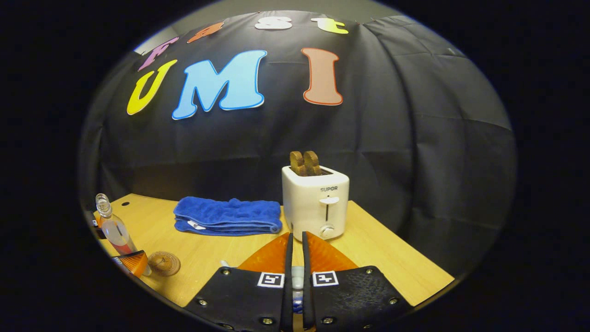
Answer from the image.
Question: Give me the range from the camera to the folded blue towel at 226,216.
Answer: Close to 35.2 cm.

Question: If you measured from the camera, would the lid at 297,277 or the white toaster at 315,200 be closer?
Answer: The lid, it seems.

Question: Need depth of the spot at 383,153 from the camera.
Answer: Maybe 49.0 cm.

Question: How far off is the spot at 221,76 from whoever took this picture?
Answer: That's 37.3 cm.

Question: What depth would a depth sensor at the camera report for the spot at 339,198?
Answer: Roughly 28.2 cm.

